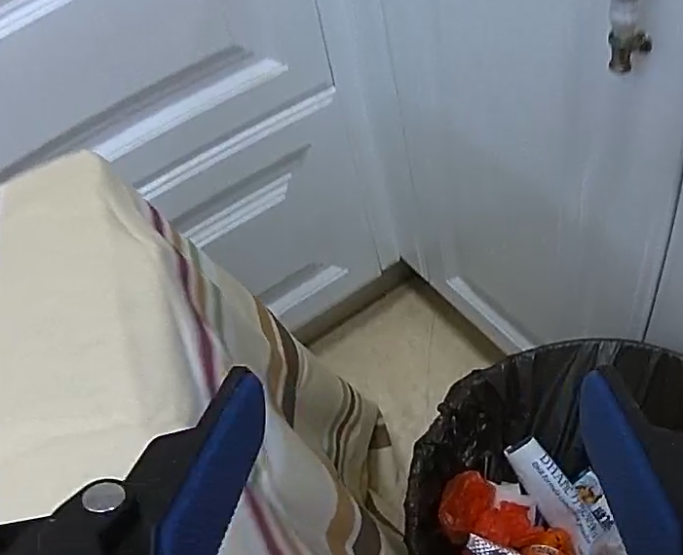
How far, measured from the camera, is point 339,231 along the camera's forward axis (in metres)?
0.794

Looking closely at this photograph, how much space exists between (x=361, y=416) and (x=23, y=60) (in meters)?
0.479

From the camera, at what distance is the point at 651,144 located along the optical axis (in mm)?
349

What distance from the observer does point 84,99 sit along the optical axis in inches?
20.18

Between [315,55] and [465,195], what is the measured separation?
222 mm

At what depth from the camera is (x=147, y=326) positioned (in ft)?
0.796

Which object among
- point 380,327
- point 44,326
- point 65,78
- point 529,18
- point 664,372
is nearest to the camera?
point 44,326

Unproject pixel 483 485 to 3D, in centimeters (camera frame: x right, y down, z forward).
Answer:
(10.0, 15.4, 41.5)

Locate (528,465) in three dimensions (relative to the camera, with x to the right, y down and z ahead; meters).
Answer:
(0.136, 0.144, 0.421)

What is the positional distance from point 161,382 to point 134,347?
0.066ft

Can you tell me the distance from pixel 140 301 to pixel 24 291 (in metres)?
0.070

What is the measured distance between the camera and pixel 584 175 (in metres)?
0.428

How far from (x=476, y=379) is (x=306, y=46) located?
1.282 ft

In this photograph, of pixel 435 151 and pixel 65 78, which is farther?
pixel 435 151

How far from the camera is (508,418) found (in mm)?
455

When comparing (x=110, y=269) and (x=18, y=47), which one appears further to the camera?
(x=18, y=47)

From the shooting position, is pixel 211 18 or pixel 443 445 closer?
pixel 443 445

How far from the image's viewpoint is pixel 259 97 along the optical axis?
0.616m

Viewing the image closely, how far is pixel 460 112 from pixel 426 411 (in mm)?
453

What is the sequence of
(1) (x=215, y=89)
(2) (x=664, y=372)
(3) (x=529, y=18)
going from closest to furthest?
(3) (x=529, y=18), (2) (x=664, y=372), (1) (x=215, y=89)

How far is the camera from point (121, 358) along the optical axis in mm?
227

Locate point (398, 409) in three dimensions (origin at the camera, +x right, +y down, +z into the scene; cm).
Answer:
(7.8, 18.9, 84.5)

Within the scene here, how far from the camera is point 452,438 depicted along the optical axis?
432 millimetres
